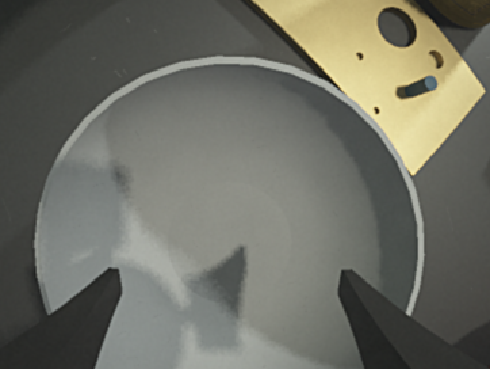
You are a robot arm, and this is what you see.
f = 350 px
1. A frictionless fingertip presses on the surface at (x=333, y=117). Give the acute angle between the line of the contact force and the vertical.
70°
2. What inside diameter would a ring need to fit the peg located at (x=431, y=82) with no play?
0.8 cm
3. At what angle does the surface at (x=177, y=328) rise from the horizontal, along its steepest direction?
35°
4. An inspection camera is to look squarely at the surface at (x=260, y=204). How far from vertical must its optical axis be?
0°
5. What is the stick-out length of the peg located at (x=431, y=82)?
2.4 cm
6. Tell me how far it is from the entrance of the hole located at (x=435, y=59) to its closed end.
0.7 cm
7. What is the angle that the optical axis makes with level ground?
87°
